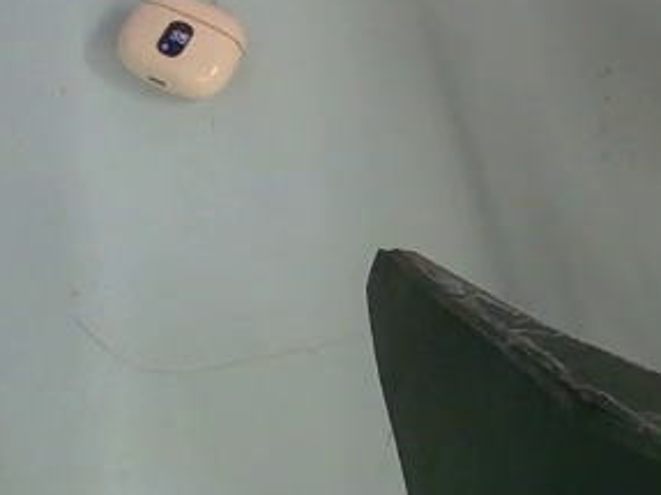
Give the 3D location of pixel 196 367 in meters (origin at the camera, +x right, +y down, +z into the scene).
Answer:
(-0.053, 0.046, 0.390)

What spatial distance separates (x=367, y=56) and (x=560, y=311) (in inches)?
5.44

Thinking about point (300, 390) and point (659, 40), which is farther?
point (659, 40)

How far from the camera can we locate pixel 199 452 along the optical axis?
0.377 metres

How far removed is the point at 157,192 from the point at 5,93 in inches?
3.37

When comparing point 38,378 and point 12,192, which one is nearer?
point 38,378

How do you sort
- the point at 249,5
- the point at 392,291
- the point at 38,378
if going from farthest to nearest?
the point at 249,5, the point at 38,378, the point at 392,291

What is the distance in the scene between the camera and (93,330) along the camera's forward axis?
1.274 ft

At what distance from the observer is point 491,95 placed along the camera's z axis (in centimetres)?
46.5

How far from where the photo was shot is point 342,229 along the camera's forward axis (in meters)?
0.425

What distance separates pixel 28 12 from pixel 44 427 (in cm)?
19.8

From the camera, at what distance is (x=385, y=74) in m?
0.462

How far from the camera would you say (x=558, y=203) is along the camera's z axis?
0.447 metres

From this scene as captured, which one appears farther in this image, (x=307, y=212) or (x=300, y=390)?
(x=307, y=212)

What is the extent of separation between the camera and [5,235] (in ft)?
1.308

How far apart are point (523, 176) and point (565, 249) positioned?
3.6 centimetres

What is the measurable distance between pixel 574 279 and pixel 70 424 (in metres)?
0.209

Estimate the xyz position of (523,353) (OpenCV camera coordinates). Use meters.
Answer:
(0.019, 0.011, 0.111)

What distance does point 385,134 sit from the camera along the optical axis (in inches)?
17.66

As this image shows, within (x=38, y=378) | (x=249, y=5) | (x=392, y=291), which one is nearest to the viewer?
(x=392, y=291)

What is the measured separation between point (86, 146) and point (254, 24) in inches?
4.01

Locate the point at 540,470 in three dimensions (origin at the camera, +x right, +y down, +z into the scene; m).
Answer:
(0.018, 0.020, 0.101)

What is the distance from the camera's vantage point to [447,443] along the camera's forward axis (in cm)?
12.5
